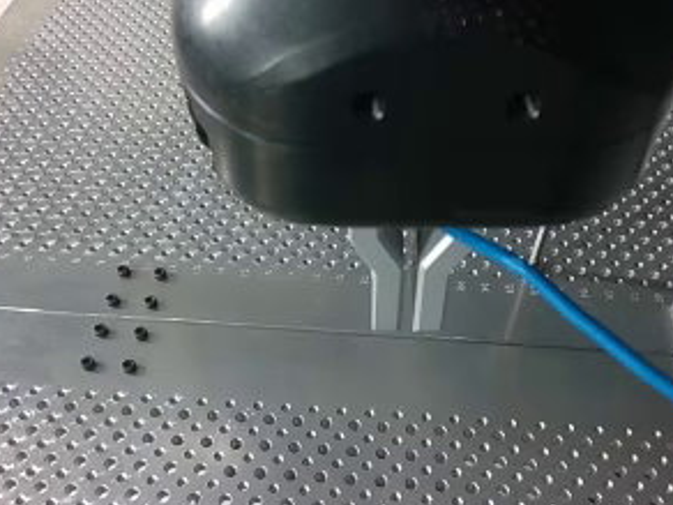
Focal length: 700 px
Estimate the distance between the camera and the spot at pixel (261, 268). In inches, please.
23.1 inches.
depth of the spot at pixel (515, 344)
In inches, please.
21.0 inches.
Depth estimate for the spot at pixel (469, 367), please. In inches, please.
20.4 inches.
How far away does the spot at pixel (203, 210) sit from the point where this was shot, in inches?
24.8 inches.
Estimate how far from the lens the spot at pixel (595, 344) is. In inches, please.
21.0 inches.
